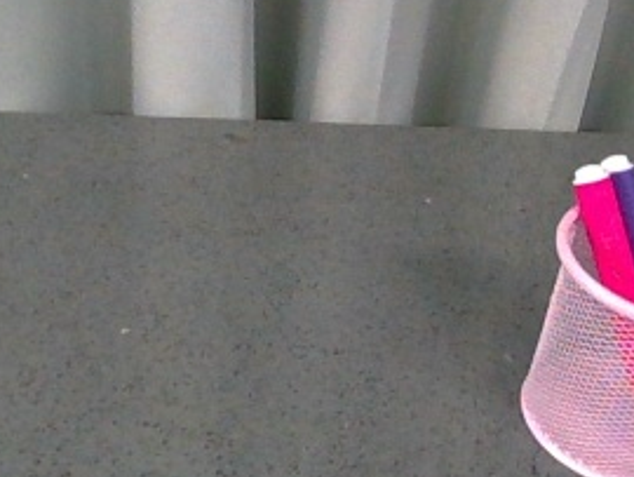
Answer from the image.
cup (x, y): (625, 379)
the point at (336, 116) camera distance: 0.67 metres.
